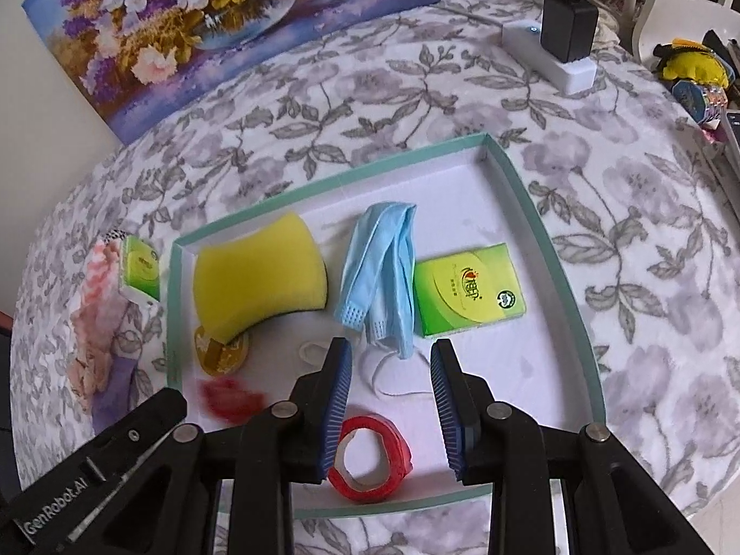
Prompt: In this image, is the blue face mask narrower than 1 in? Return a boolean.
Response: False

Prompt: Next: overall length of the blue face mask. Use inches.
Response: ~3.3 in.

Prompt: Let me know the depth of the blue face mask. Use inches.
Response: ~7.3 in.

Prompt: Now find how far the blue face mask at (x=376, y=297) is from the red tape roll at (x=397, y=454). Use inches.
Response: ~3.7 in.

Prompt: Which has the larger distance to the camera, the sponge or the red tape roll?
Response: The sponge.

